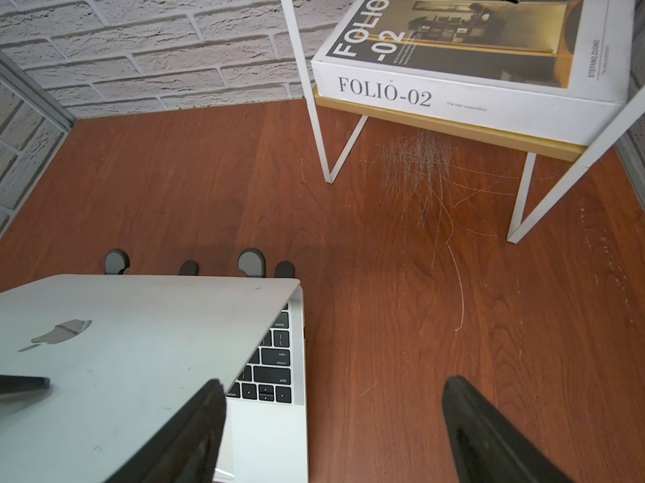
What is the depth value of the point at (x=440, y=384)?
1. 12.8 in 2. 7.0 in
1.
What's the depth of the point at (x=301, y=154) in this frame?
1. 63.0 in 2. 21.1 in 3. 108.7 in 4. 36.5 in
2.
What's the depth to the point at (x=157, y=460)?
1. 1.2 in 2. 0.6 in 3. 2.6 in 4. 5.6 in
3.
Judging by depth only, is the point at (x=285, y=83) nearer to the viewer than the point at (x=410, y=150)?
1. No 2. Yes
1.
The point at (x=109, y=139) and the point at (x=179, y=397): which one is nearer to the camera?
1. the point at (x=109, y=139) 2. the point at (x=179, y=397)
2.
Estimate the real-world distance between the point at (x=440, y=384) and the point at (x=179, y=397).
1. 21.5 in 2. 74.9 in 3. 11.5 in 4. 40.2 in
3.
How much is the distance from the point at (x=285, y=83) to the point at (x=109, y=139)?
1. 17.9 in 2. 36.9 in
1.
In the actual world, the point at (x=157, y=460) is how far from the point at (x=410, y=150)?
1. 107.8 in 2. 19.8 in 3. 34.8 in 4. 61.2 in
2.
